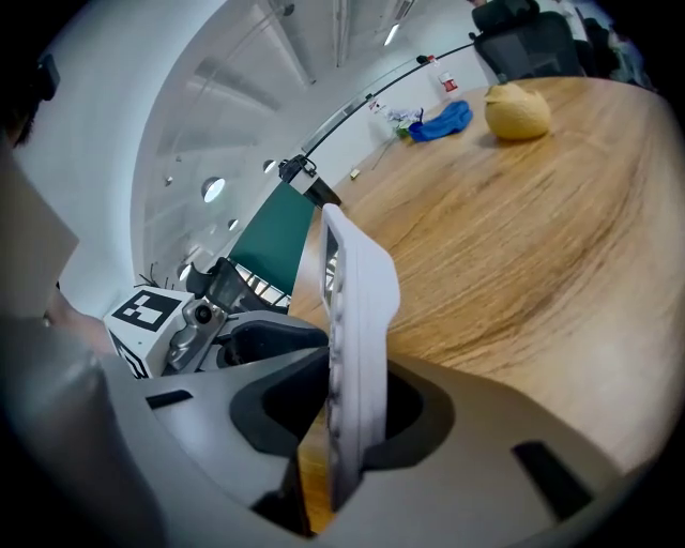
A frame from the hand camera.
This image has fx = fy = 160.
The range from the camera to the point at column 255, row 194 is 5210 mm.
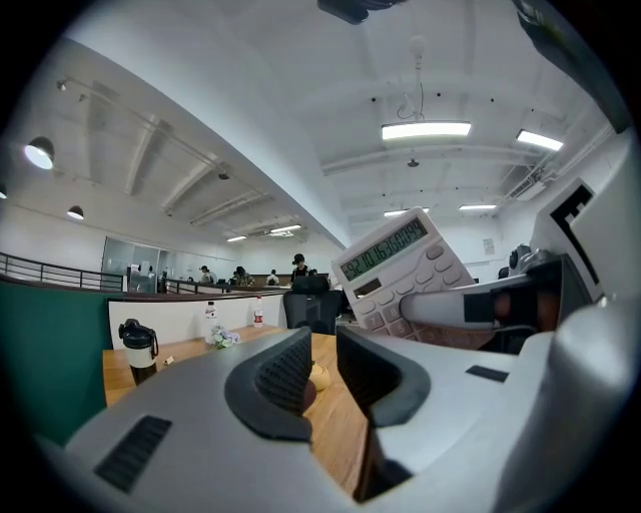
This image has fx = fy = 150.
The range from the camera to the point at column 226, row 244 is 5487 mm.
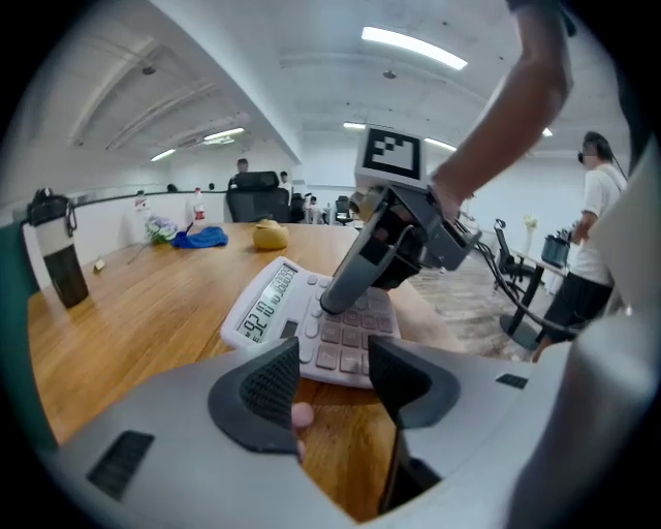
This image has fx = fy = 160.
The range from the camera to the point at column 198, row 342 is 116 mm.
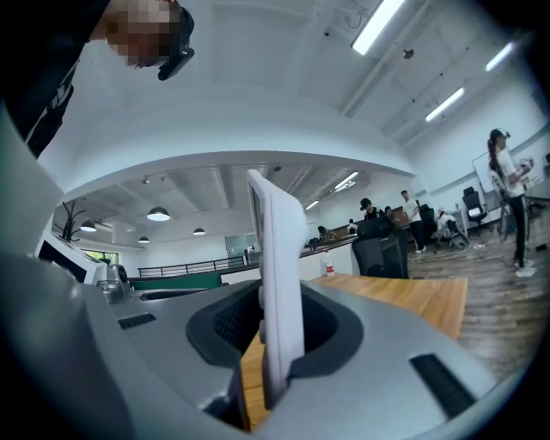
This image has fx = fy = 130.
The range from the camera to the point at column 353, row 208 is 4589 mm.
